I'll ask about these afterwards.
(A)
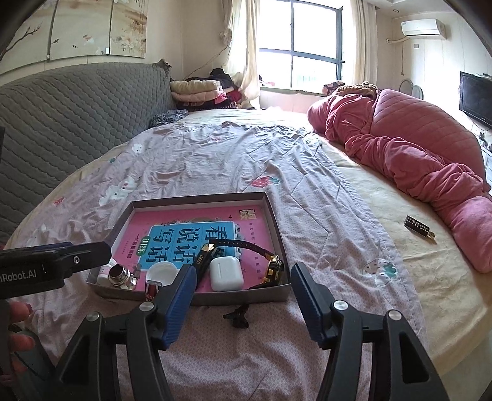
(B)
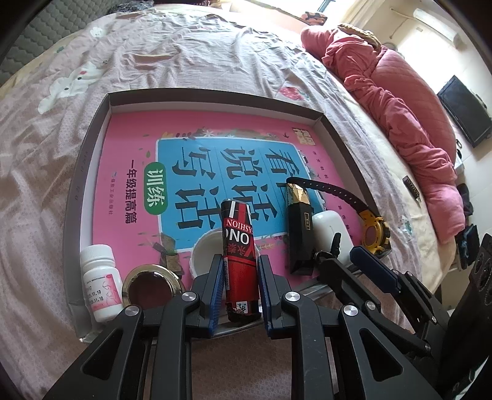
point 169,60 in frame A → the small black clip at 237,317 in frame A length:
271.2 cm
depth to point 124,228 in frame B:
12.5 cm
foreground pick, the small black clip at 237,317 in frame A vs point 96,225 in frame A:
The small black clip at 237,317 in frame A
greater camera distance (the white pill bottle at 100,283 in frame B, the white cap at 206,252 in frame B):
The white cap
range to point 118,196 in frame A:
47.0 cm
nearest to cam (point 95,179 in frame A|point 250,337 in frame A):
Point 250,337 in frame A
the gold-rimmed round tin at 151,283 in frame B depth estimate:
9.2 cm
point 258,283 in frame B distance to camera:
11.0 cm
